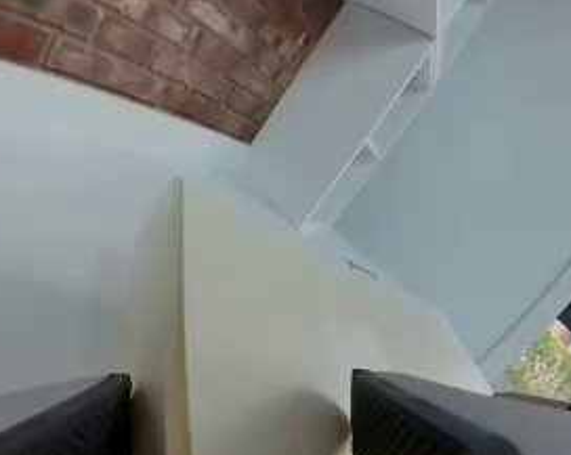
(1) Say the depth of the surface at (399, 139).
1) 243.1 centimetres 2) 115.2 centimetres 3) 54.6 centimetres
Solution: 2
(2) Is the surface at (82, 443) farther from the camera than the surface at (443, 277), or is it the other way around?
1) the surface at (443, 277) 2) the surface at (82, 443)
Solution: 1
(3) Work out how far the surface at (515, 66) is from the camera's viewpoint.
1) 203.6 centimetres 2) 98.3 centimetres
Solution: 2
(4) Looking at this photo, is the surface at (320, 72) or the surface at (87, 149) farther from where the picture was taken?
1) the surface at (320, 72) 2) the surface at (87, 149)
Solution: 1
